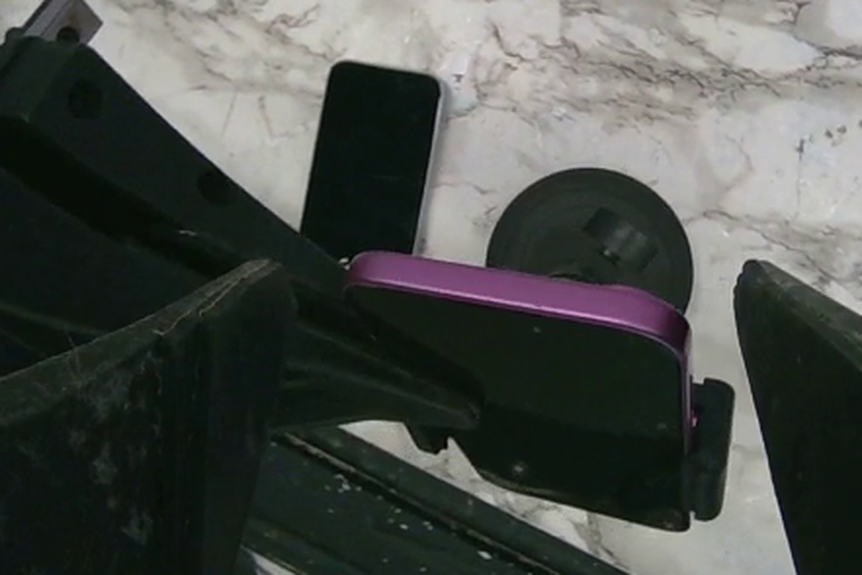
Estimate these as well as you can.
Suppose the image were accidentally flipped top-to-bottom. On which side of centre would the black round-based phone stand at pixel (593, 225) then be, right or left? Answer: right
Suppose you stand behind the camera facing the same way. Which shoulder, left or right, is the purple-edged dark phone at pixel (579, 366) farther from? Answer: left
